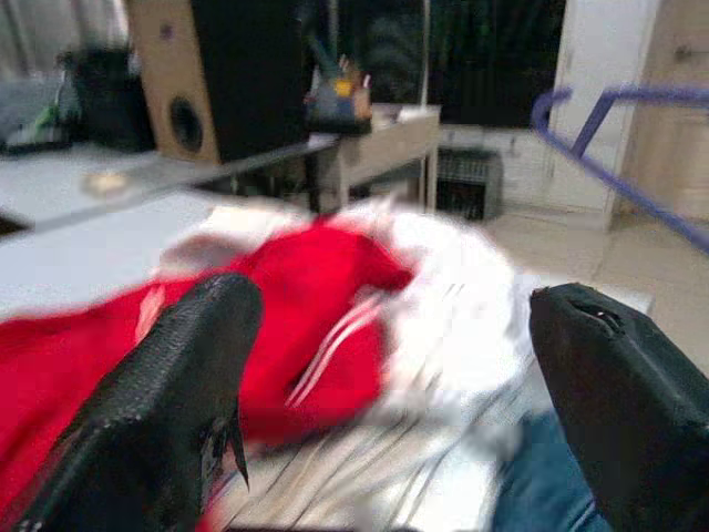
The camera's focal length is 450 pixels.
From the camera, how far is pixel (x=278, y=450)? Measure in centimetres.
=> Estimated at 20.6 centimetres.
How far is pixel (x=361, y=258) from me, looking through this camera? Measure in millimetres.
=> Looks like 252 millimetres.
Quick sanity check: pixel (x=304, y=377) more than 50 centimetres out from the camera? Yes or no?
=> no
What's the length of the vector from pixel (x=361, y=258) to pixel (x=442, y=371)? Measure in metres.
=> Straight line: 0.076 metres.
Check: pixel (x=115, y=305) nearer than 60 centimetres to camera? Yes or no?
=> yes
